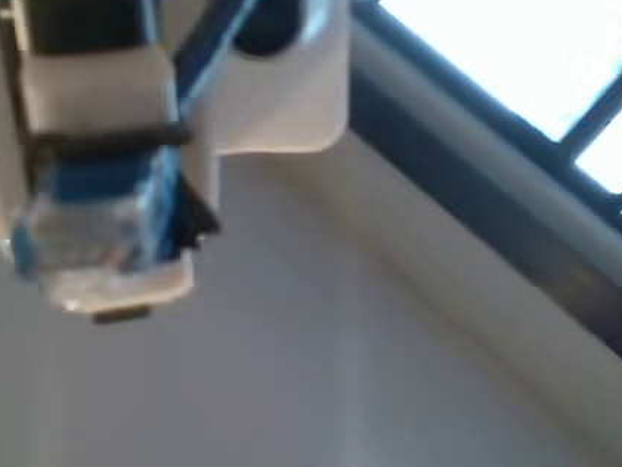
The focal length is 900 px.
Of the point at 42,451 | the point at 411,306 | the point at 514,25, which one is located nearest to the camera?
the point at 42,451

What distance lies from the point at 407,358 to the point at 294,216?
1.588 feet

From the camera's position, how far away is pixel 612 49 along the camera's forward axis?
9.312 feet

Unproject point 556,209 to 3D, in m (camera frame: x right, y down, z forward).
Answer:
(0.736, -0.074, 2.751)

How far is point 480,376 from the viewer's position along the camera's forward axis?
2.49 m

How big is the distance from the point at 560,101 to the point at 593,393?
95.9 centimetres

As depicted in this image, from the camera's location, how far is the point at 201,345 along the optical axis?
2.26 m

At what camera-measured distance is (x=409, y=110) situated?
2.85 metres

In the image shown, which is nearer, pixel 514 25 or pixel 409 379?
pixel 409 379

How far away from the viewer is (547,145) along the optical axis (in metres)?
2.94

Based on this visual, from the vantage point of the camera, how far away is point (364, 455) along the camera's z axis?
2312 mm

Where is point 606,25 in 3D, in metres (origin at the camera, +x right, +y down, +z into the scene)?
(0.910, -0.641, 2.833)

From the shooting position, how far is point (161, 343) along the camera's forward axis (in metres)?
2.23

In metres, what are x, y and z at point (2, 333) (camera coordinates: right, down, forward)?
(-0.744, 0.240, 2.149)

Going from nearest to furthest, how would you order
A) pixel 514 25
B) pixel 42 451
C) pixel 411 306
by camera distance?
1. pixel 42 451
2. pixel 411 306
3. pixel 514 25

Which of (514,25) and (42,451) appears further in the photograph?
(514,25)

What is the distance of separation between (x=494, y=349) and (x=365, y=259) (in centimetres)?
47.2

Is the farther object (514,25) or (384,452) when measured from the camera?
(514,25)

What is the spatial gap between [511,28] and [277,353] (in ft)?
4.50

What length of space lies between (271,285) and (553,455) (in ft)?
2.96

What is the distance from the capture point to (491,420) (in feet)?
8.07

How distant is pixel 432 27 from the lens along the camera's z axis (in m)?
3.04

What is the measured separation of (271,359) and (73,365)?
1.616 feet
